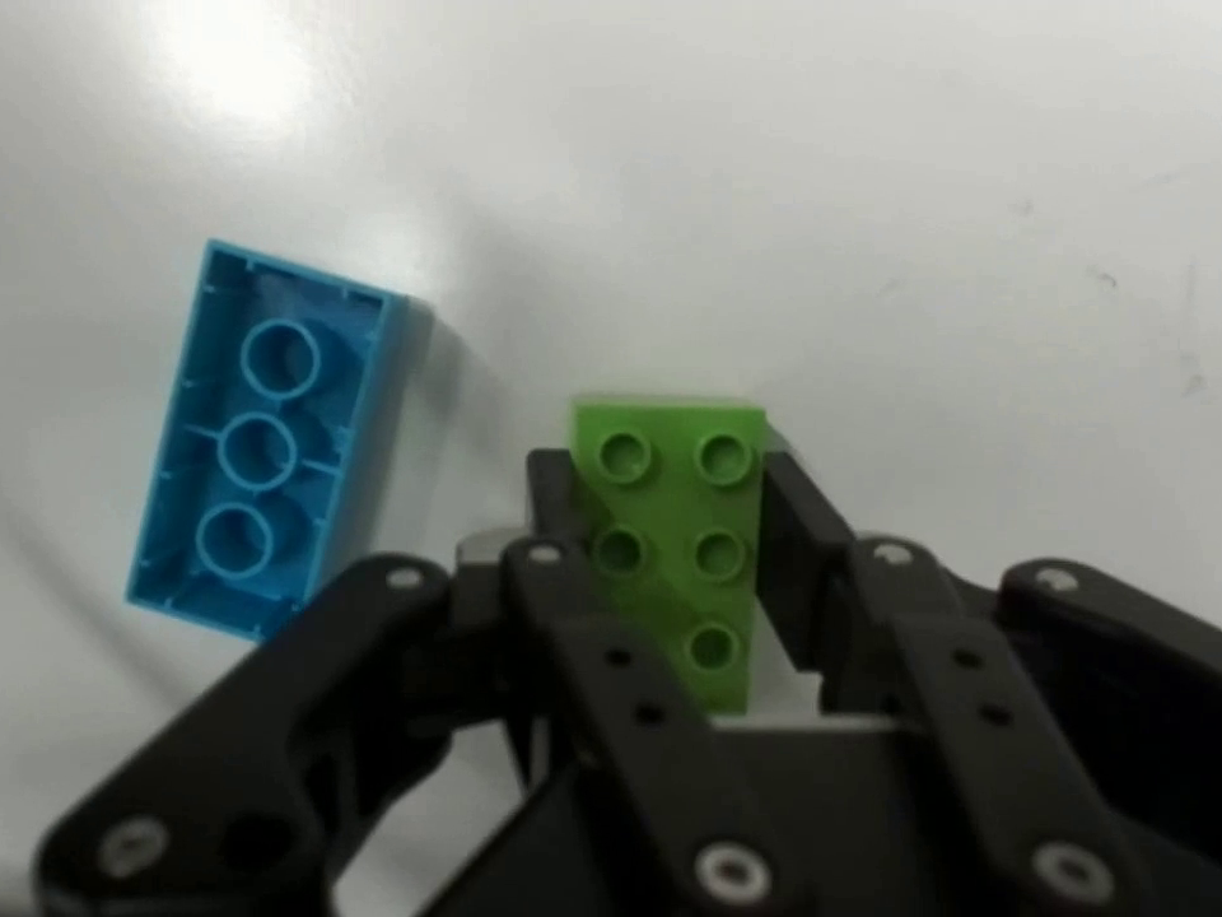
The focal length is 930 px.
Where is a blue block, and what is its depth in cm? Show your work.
Pixel: (287, 371)
Endpoints: (221, 629), (311, 270)
Apparent size = sqrt((311 - 221)**2 + (629 - 270)**2) = 370 px
True size ~ 6.4 cm
Depth = focal length * true size / apparent size = 930 * 6.4 / 370 = 16.1 cm
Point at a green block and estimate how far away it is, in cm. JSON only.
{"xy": [666, 454], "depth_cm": 16.2}
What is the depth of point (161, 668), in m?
0.190
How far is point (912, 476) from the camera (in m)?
0.174
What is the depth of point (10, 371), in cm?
18.1
